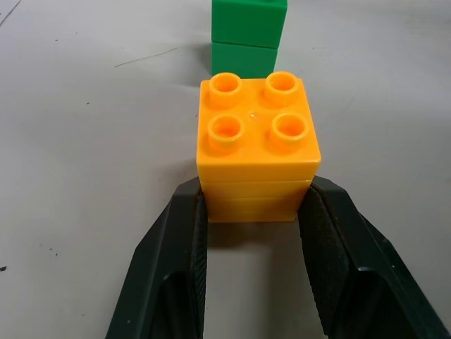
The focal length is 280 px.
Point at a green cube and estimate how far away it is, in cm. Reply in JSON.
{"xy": [251, 22], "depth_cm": 11.4}
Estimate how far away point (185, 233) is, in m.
0.07
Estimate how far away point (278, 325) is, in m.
0.08
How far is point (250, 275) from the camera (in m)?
0.08
